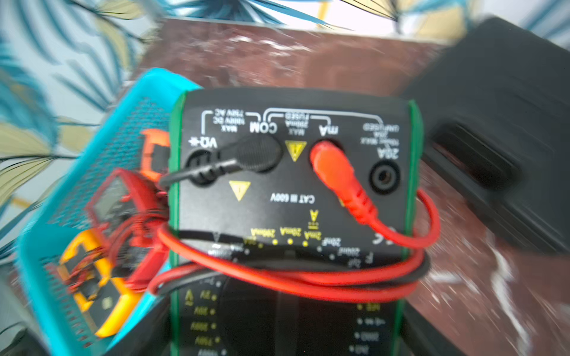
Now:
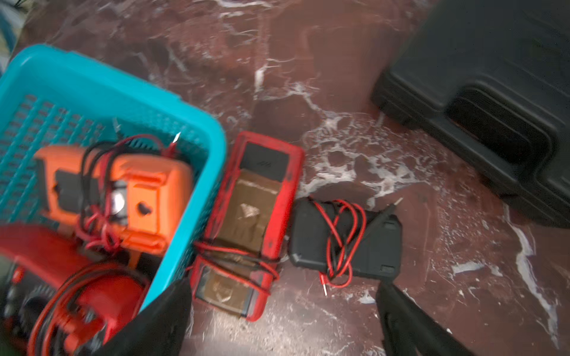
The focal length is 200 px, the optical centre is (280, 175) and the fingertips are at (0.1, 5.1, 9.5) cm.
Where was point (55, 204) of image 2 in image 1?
[147, 165]
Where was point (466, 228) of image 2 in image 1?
[447, 243]
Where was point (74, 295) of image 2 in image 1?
[145, 220]
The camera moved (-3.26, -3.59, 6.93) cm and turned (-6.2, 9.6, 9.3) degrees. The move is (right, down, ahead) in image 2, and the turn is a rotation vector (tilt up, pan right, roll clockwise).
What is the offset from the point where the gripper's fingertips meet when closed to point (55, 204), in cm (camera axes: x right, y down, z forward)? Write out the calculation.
Match in image 1: (147, 165)
Lens distortion: small, but non-square pixels can throw off triangulation
Depth ≈ 20.4 cm
Right of the camera ≈ -22.9 cm
Down from the camera ≈ 2.8 cm
Offset = (right, down, depth) − fingertips = (-22.9, 2.8, 20.4) − (0.1, 5.1, 9.5) = (-23.0, -2.3, 10.9) cm
Between the fingers? no
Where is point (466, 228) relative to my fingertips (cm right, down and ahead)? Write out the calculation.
Match in image 1: (447, 243)
Lens distortion: small
Without the rotation = (447, 243) rotated by (6.2, -9.6, -9.3) degrees = (400, 192)
Parallax in x = 400 − 466 = -66 px
Pixels from centre = 400 − 280 = 120 px
Depth = (focal length × move right − pixels from centre × move ahead) / parallax = (200 × (-3.26) − 120 × 6.93) / (-66) = (-652 − 831.6) / (-66) = -1483.6 / (-66) = 22.5 cm
Right of the camera ≈ 21.0 cm
Down from the camera ≈ 5.6 cm
Offset = (right, down, depth) − fingertips = (21.0, 5.6, 22.5) − (0.1, 5.1, 9.5) = (20.9, 0.5, 13.0) cm
Between the fingers? no
